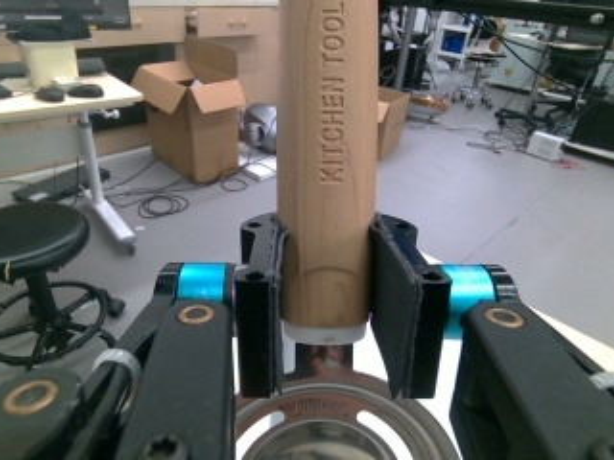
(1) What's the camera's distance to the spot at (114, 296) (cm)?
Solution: 144.1
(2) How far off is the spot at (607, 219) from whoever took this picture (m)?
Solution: 2.278
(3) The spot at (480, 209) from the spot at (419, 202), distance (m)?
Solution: 0.317
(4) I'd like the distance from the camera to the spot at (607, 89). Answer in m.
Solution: 3.034
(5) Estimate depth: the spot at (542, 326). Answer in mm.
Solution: 69
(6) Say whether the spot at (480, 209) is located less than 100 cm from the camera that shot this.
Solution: no
